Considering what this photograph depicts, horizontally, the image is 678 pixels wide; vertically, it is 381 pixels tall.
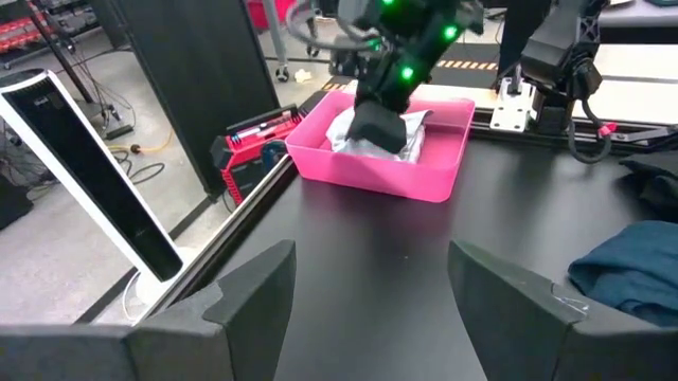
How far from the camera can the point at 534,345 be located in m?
0.066

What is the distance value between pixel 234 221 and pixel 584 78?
0.504 meters

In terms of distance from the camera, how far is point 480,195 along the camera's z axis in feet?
1.539

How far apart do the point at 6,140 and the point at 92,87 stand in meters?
1.001

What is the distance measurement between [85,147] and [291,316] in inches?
41.53

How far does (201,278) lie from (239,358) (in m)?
0.396

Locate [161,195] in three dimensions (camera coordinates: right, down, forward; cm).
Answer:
(-105.7, 1.0, 200.0)

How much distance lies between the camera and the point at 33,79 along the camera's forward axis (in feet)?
2.980

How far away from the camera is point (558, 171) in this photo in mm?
480

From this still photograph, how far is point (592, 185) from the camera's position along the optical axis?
452mm

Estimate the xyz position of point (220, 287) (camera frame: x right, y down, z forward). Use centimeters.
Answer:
(-2.5, 2.0, 7.2)

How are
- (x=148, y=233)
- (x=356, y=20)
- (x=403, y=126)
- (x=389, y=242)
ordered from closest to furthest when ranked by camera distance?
1. (x=356, y=20)
2. (x=403, y=126)
3. (x=389, y=242)
4. (x=148, y=233)

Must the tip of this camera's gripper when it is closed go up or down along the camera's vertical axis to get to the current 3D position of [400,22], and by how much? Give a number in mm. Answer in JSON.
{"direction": "up", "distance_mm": 186}

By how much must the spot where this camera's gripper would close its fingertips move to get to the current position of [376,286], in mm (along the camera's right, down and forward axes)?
(29, 86, 279)

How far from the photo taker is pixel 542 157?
1.663 feet

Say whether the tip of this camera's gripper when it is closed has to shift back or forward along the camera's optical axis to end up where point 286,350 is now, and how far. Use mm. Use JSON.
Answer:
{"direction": "forward", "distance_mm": 238}

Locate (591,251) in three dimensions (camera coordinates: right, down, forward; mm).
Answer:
(263, 61, 358)

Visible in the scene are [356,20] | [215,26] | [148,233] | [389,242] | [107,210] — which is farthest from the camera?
[215,26]

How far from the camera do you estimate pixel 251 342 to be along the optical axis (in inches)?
2.70

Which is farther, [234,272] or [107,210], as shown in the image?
[107,210]

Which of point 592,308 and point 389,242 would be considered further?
point 389,242

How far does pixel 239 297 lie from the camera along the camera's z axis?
6.7 cm

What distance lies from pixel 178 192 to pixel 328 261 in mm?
1839

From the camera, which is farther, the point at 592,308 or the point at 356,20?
the point at 356,20

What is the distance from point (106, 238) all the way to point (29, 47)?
2.777 meters

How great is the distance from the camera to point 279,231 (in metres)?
0.475

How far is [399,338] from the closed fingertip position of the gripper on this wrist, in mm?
267
